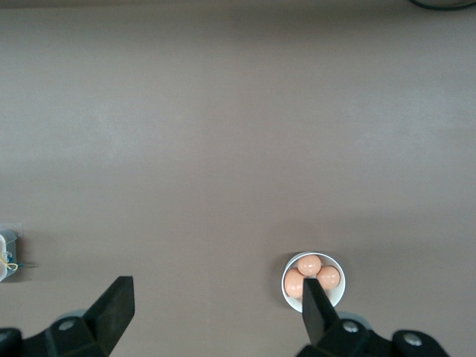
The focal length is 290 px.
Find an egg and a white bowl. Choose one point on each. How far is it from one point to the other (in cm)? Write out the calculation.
Egg: pixel (309, 264), depth ≈ 52.5 cm
White bowl: pixel (335, 294), depth ≈ 53.7 cm
Gap in the image plane ≈ 7.9 cm
Depth gap = 53.7 - 52.5 = 1.2 cm
Straight-line distance = √(gap in the image plane² + depth gap²) = √(7.9² + 1.2²) = 8.0 cm
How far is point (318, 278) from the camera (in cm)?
53.3
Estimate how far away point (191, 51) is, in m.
0.548
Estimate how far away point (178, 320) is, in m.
0.586
